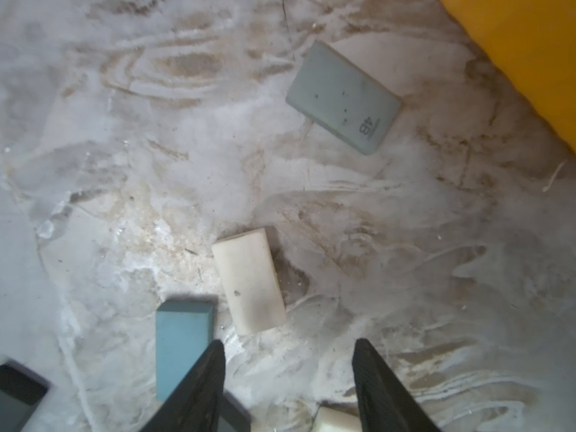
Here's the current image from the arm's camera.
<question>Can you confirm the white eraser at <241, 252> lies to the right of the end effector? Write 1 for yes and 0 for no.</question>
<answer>0</answer>
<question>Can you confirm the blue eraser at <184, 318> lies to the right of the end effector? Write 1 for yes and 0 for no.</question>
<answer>0</answer>
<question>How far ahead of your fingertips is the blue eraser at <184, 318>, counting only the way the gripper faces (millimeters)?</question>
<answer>18</answer>
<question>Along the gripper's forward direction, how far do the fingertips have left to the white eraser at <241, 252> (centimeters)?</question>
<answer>2.8</answer>
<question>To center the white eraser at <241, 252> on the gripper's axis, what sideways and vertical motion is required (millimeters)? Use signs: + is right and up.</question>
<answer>-23, 25</answer>
